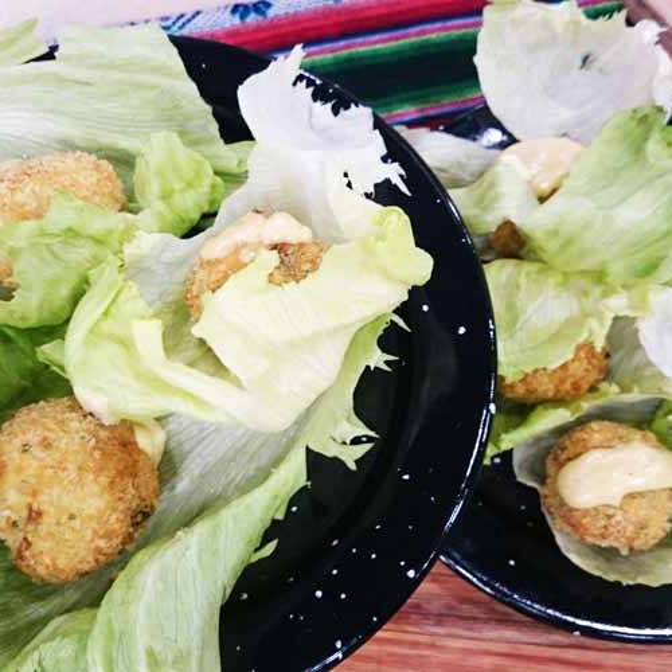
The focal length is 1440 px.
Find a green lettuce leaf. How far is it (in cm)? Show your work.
Pixel: (234, 329)
Endpoints: (67, 372), (428, 276)
Apparent size = √((428 − 67)² + (372 − 276)²) = 374 px
True size ≈ 13.8 cm
Depth = focal length × true size / apparent size = 1440 × 13.8 / 374 = 53.1 cm
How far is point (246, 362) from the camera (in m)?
0.533
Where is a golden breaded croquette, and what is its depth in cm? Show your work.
Pixel: (241, 258)
Endpoints: (184, 285), (321, 252)
Apparent size = √((321 − 184)² + (285 − 252)²) = 141 px
True size ≈ 5.6 cm
Depth = focal length × true size / apparent size = 1440 × 5.6 / 141 = 57.2 cm
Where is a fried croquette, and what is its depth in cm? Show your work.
Pixel: (246, 250)
Endpoints: (187, 278), (311, 235)
Apparent size = √((311 − 187)² + (278 − 235)²) = 131 px
True size ≈ 5.2 cm
Depth = focal length × true size / apparent size = 1440 × 5.2 / 131 = 57.2 cm
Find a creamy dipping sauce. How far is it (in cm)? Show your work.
Pixel: (257, 234)
Endpoints: (200, 250), (305, 226)
Apparent size = √((305 − 200)² + (250 − 226)²) = 108 px
True size ≈ 4.3 cm
Depth = focal length × true size / apparent size = 1440 × 4.3 / 108 = 57.3 cm
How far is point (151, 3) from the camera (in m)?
0.847
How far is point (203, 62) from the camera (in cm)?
65.5
